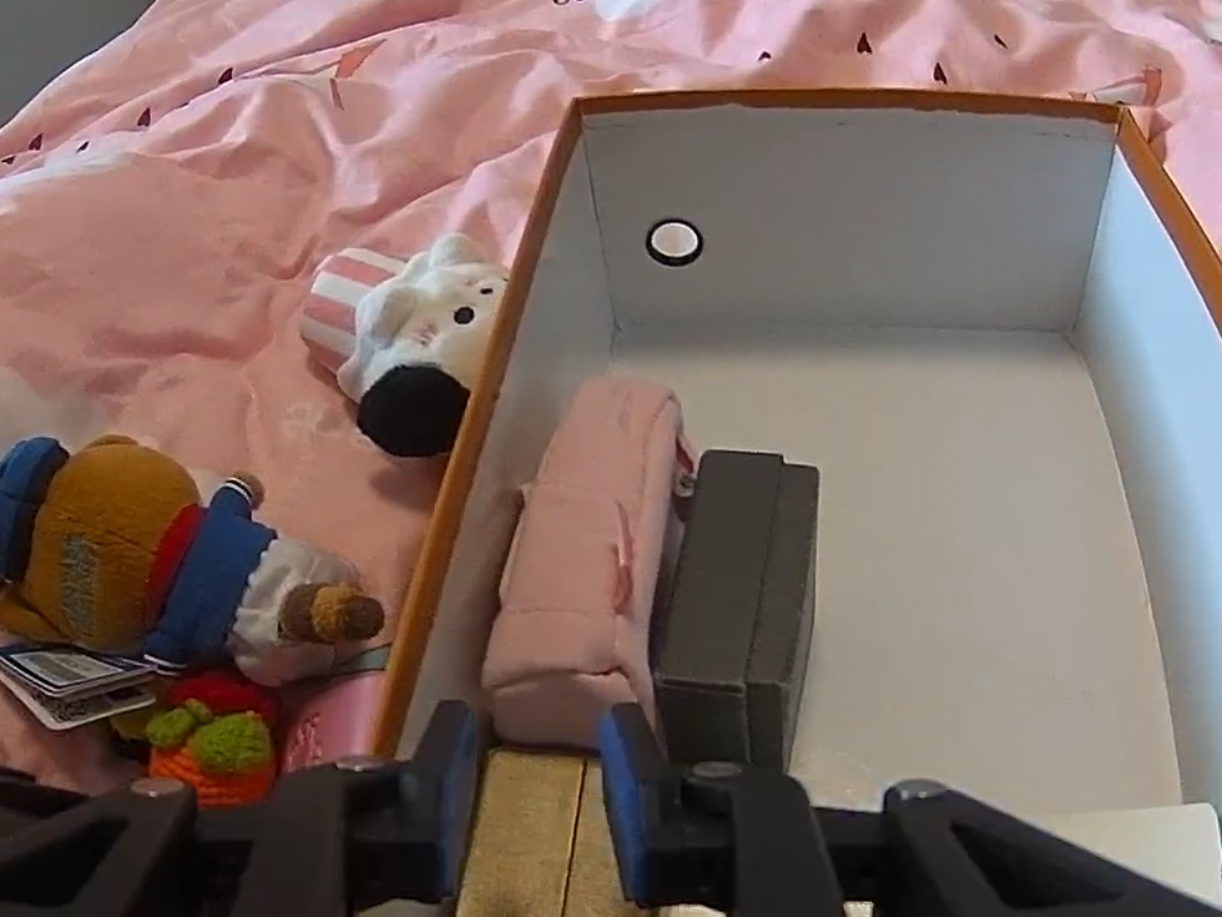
left or right: which way does the gold box @ (534, 860) go to reach the dark grey case @ (746, 585)?
right
Looking at the picture, is the dark grey case @ (746, 585) down or up from the gold box @ (534, 860)? Just say which.
up
Starting at the pink pouch in the picture, would you move down or up to reach the gold box @ (534, 860)?
down
Check this for me: is the pink pouch wider than 76mm? (yes/no)
no
